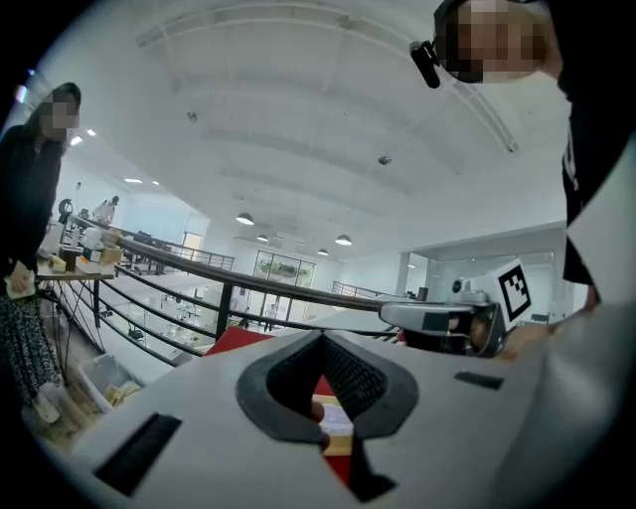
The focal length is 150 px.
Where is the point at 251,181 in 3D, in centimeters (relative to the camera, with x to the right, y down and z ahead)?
(-201.6, -219.1, 402.5)

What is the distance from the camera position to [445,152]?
1.939 m

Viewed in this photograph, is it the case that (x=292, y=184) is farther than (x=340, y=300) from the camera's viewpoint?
Yes

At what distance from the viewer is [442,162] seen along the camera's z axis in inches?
85.46

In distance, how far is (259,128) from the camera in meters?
2.431

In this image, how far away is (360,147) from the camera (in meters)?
2.570

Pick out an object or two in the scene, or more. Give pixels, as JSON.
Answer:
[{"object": "container", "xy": [338, 443]}]

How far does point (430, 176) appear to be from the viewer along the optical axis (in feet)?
8.687

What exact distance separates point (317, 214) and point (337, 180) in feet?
6.374

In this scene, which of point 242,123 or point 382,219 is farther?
point 382,219

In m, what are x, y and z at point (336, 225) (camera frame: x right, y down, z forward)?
(0.702, -1.201, 6.056)

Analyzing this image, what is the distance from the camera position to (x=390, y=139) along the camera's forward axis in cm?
217.8

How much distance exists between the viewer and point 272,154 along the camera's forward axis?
123.00 inches

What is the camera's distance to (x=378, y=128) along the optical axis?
6.678 feet

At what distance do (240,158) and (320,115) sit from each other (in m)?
2.432

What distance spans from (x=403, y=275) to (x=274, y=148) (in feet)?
15.514

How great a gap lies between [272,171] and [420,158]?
359.7 centimetres

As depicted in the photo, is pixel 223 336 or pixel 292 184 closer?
pixel 223 336
